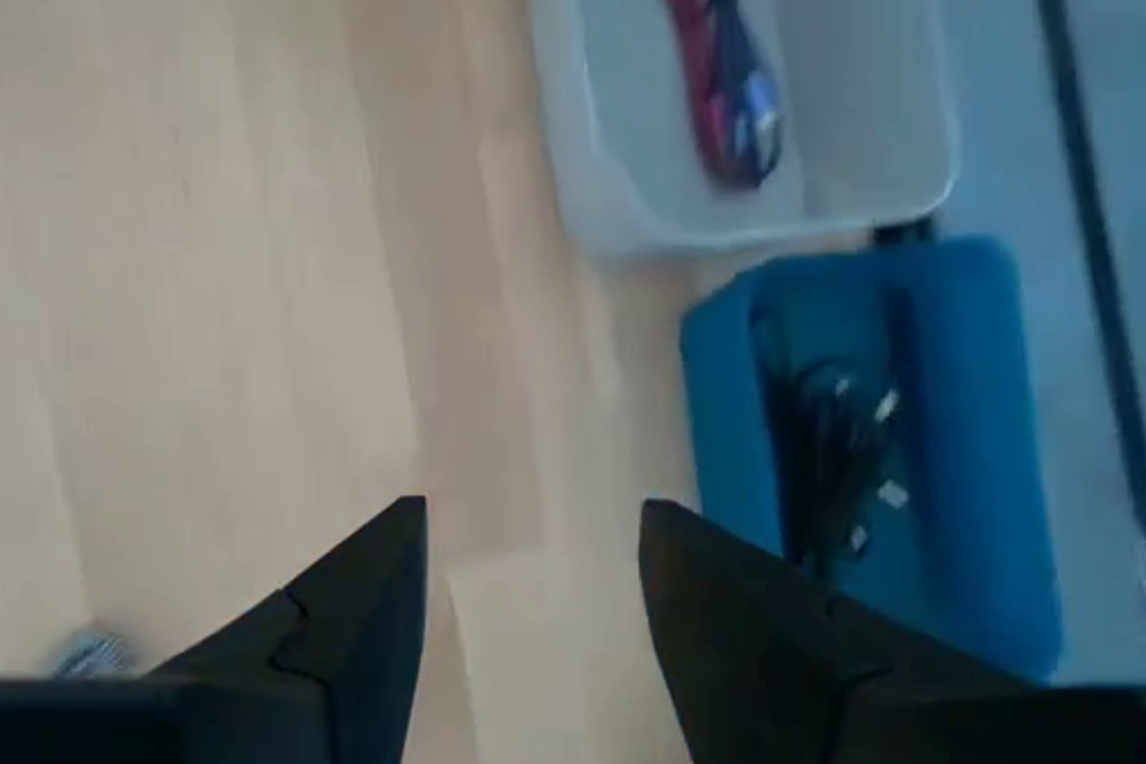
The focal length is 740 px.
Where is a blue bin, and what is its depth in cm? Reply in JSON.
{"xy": [951, 453], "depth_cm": 33.7}
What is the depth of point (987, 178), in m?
1.39
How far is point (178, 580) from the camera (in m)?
0.29
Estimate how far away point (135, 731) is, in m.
0.03
